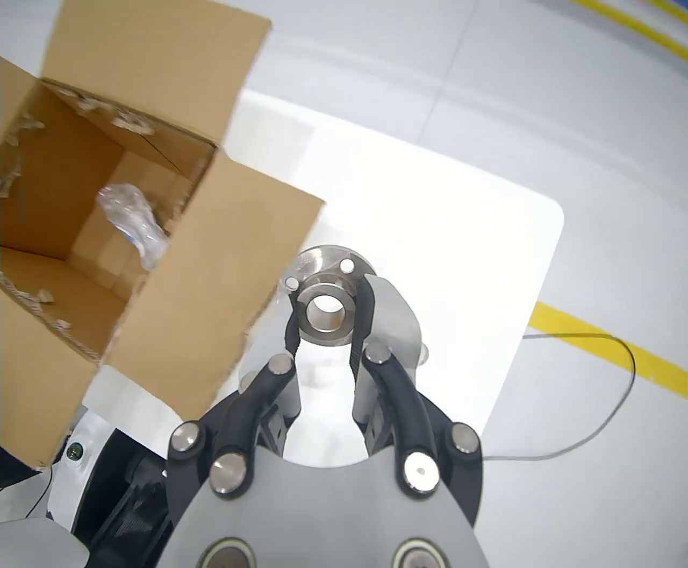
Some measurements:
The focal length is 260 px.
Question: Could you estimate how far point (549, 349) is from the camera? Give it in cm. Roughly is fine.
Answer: 88cm

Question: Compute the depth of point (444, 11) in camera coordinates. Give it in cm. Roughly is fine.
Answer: 113cm

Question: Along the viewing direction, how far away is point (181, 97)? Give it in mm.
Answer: 241mm

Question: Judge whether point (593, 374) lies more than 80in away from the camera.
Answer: No

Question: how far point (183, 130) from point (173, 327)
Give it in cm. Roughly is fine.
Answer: 19cm

